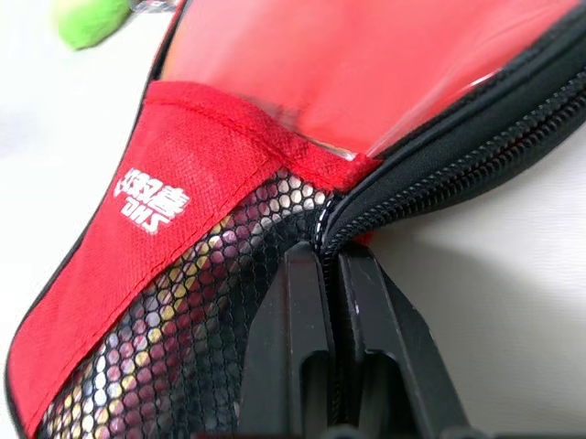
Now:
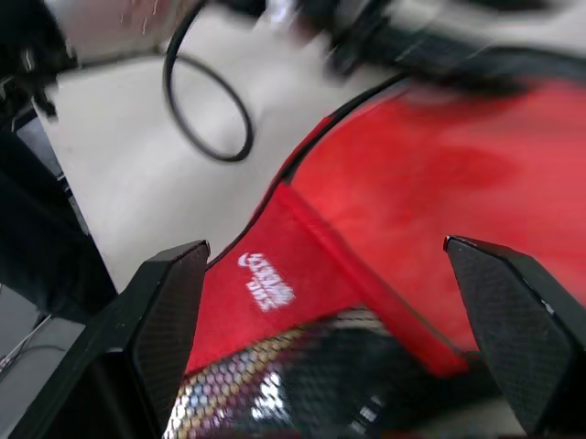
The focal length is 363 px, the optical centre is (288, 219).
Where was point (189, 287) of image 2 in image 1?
on the gripper
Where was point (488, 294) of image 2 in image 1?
on the gripper
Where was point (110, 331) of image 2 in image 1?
on the gripper
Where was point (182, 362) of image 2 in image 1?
on the gripper
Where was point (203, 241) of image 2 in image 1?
on the gripper
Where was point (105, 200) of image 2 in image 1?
out of view
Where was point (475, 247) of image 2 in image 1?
on the gripper
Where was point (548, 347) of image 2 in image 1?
on the gripper
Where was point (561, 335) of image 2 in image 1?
on the gripper
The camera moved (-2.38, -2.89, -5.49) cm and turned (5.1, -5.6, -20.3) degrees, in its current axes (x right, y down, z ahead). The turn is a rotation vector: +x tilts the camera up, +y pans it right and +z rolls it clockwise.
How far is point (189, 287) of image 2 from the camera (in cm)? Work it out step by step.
In image 1: it moves with the camera, so can't triangulate
Depth ≈ 8.7 cm
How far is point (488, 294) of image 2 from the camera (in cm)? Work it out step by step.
In image 1: it moves with the camera, so can't triangulate
Depth ≈ 8.3 cm
